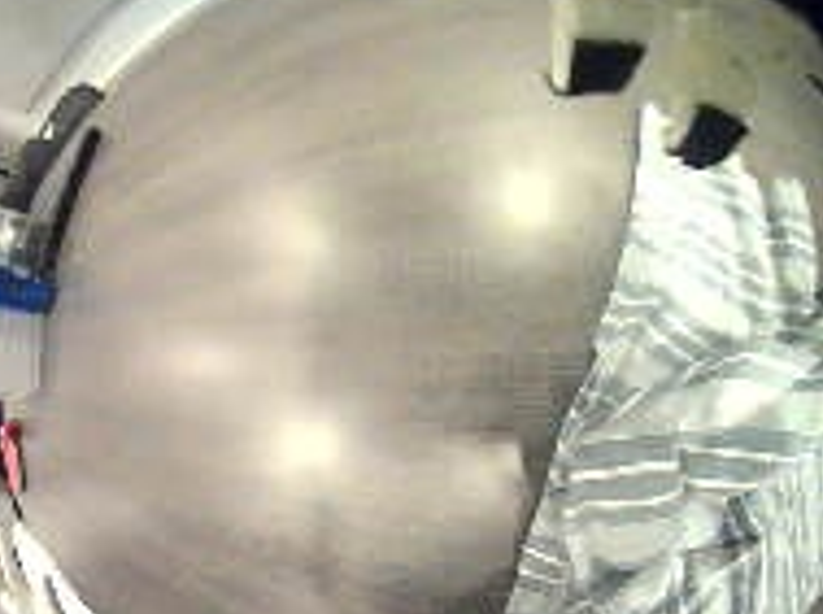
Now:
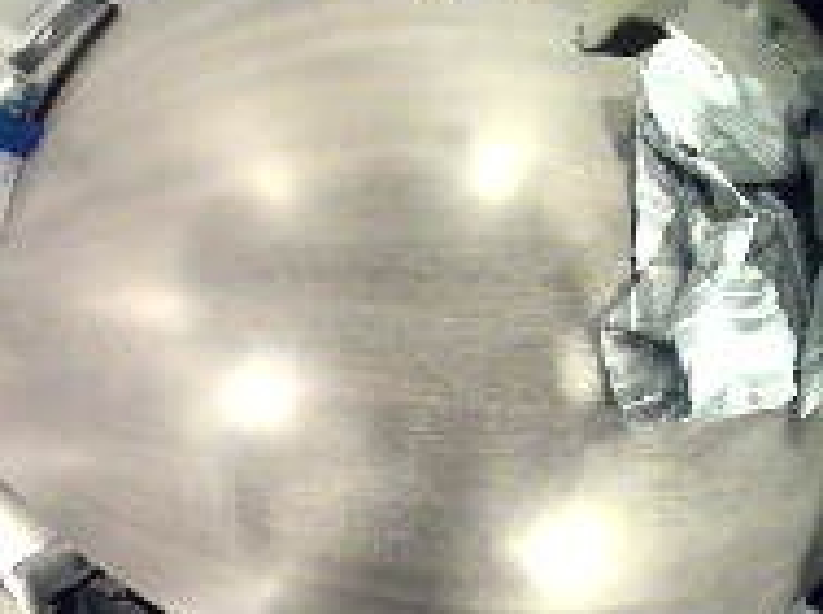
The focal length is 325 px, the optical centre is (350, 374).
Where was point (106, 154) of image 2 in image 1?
[113, 363]
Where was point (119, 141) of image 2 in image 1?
[121, 353]
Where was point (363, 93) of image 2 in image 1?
[336, 374]
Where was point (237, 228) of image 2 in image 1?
[240, 512]
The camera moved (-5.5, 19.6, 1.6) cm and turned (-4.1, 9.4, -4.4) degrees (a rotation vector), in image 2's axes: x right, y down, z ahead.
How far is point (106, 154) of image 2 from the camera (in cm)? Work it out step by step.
In image 1: (113, 363)
Lens distortion: too large to triangulate
Depth ≈ 27.2 cm
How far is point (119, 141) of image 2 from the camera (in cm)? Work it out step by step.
In image 1: (121, 353)
Lens distortion: too large to triangulate
Depth ≈ 26.7 cm
